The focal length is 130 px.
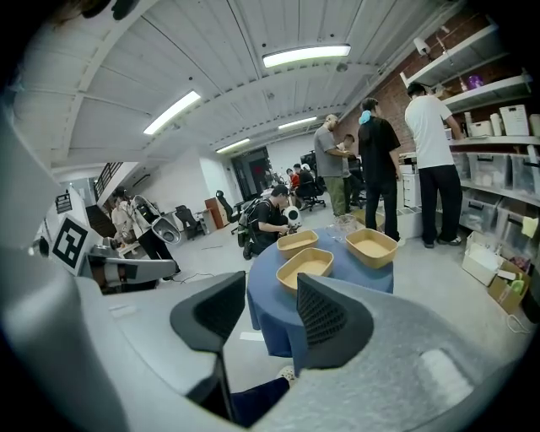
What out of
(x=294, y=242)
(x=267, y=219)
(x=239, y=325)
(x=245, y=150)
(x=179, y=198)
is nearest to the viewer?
(x=294, y=242)

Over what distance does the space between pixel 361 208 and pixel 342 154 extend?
1324mm

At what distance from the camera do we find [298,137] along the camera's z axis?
4.787m

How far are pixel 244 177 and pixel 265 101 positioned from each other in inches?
118.76

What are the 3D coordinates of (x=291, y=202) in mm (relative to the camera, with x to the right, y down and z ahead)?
(425, -191, 2540)

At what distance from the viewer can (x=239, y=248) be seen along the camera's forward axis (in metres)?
2.201

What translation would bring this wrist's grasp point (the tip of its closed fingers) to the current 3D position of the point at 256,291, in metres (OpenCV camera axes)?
(-0.036, 0.188, 0.245)

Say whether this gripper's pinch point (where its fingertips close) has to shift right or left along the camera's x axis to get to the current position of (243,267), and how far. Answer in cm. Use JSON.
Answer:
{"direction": "left", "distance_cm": 35.1}

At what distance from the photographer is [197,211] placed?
12.738ft

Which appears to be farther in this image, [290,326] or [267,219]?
[267,219]

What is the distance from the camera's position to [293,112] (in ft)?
10.808

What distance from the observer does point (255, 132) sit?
3.730 meters

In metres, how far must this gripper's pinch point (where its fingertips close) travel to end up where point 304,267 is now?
0.332

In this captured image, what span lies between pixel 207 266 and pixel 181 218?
2.212 metres

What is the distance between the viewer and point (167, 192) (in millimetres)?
3800

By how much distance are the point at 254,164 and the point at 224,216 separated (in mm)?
2434

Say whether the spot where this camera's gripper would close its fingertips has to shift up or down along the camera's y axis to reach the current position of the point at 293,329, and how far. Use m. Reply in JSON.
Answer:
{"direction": "down", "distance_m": 0.206}

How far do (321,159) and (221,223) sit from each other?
3319 mm

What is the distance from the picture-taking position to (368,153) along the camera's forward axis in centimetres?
98.1

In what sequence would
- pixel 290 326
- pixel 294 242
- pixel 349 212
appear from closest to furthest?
pixel 290 326, pixel 294 242, pixel 349 212

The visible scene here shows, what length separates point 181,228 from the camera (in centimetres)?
377.0

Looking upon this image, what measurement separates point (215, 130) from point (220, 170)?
163.4 cm

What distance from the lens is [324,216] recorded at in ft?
8.183

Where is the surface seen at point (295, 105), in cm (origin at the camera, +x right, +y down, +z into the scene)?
(69.9, -295.9, 288.3)

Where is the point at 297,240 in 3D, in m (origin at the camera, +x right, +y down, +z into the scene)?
(0.122, 0.125, 0.564)

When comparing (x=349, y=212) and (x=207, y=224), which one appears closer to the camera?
(x=349, y=212)
